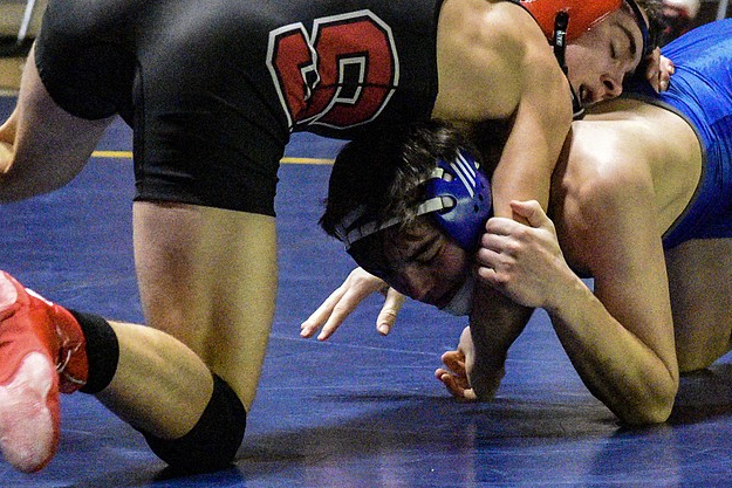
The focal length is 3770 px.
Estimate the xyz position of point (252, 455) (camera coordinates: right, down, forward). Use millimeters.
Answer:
(-160, 299, 5327)

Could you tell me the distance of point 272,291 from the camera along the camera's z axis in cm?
516

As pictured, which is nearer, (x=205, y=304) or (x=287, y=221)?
(x=205, y=304)

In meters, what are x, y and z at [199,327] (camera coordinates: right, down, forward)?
(-0.22, 0.11, 5.07)

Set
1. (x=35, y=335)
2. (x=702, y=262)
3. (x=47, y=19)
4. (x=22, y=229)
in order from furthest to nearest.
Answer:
(x=22, y=229) > (x=702, y=262) > (x=47, y=19) > (x=35, y=335)

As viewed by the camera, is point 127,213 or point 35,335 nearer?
point 35,335

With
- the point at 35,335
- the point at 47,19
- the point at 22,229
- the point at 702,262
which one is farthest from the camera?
the point at 22,229

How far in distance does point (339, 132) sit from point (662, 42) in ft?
2.91

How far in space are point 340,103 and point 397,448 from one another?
512 mm

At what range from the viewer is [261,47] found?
5048mm

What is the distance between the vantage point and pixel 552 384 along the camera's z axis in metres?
6.26

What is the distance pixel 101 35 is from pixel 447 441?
0.81 meters

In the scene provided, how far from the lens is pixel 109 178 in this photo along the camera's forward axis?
10.3m

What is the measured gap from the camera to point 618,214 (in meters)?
5.39

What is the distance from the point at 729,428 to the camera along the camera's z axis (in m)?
5.61

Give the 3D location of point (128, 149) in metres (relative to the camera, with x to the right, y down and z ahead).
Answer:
(-0.72, -0.29, 11.44)

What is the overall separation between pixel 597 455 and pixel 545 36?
2.56 ft

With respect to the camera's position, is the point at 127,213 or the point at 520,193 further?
the point at 127,213

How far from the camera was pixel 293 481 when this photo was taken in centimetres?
505

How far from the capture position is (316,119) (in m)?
5.37

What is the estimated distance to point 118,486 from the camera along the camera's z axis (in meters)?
5.01

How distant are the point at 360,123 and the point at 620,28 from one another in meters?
0.72

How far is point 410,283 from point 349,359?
113 centimetres
